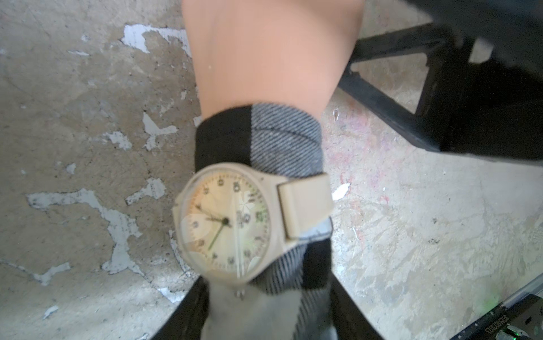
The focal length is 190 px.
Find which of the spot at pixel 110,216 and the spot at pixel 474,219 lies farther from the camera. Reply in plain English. The spot at pixel 474,219 is further.
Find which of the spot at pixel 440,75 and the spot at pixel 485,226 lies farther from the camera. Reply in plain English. The spot at pixel 485,226 is further.
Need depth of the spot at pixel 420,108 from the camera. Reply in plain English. 11.1 cm.
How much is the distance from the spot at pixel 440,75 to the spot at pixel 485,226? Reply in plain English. Just about 25.8 cm.
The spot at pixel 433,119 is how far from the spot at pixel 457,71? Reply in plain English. About 2.6 cm apart.
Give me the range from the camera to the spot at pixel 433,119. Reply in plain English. Somewhere near 10.7 cm.
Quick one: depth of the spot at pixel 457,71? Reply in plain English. Approximately 10.3 cm.
